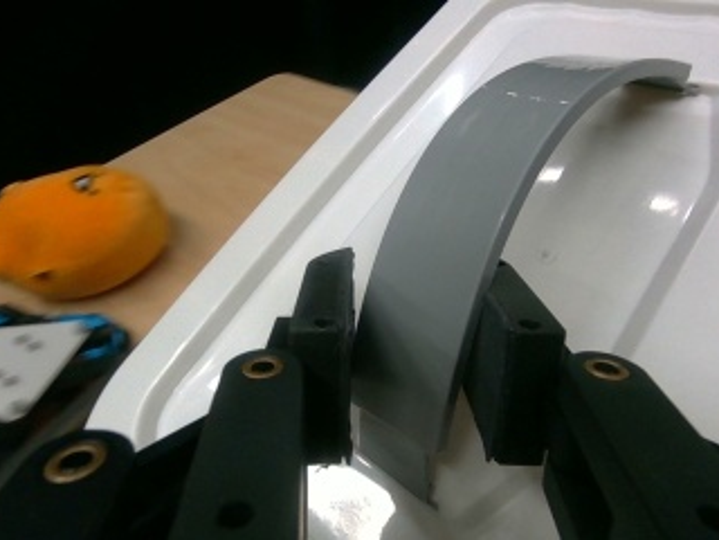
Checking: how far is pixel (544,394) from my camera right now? 3.0 inches
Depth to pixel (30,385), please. 9.4 inches
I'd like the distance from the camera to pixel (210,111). 27.2 inches
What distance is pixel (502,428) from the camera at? 3.0 inches
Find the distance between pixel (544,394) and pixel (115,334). 13.8 inches
